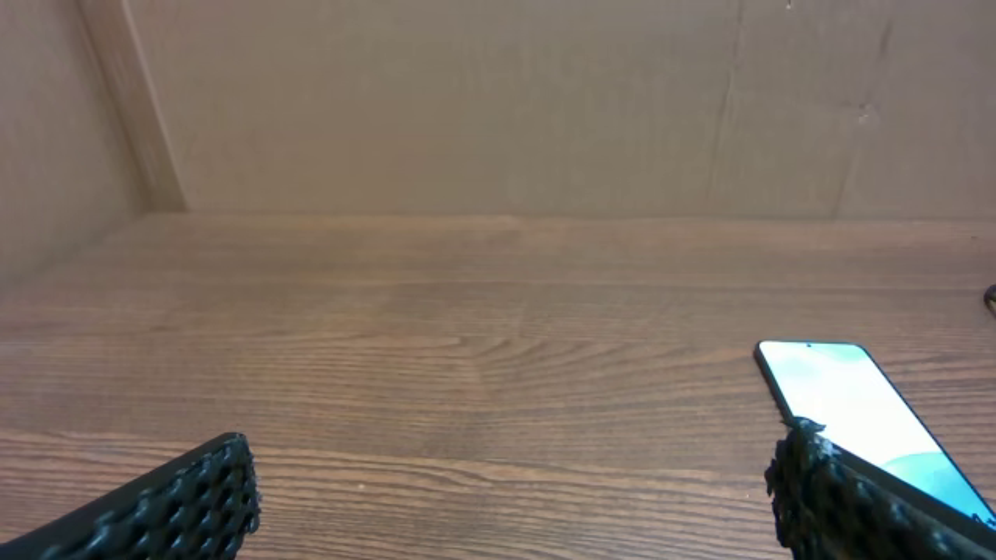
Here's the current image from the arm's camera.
Along the gripper's forward direction, how far do the fingertips have left to the phone near [831, 386], in centimeters? Just the number. Answer: 19.3
Is the phone near [831, 386] further left than the gripper is? Answer: no
